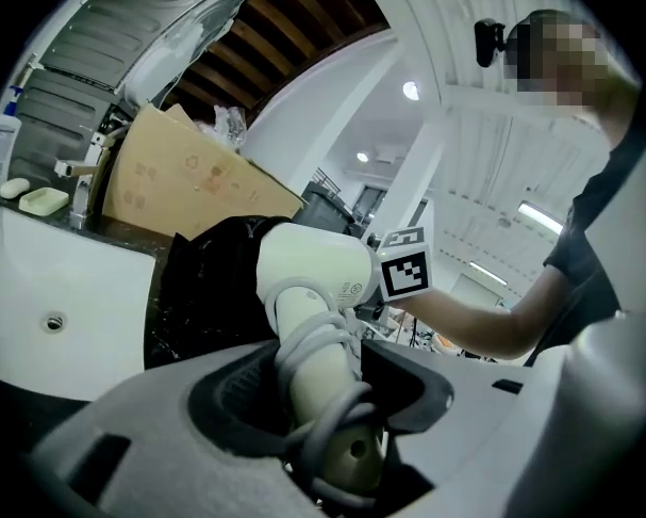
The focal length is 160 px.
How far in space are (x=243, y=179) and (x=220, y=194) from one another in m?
0.070

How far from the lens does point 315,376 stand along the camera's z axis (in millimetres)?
75

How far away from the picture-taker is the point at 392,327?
3.001 feet

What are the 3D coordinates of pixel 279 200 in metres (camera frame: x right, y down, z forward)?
(-0.135, -0.181, 0.474)

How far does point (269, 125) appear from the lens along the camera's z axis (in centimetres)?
122.7

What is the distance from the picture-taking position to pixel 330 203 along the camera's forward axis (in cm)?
106.9

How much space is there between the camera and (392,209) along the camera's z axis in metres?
1.284

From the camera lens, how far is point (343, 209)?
3.672 feet

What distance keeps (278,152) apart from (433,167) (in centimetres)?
139.1

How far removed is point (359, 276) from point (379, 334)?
24.36 inches

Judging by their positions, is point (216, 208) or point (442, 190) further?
point (442, 190)

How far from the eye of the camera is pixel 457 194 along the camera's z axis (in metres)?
2.166

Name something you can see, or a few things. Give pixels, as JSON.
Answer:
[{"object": "black bag", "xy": [203, 302]}]

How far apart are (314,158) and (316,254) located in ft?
2.540

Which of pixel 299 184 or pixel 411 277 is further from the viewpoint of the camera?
pixel 299 184

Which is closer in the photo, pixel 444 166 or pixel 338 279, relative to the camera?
pixel 338 279

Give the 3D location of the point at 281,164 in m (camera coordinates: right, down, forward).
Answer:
(-0.228, -0.523, 0.799)

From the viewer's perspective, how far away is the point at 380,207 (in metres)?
1.352
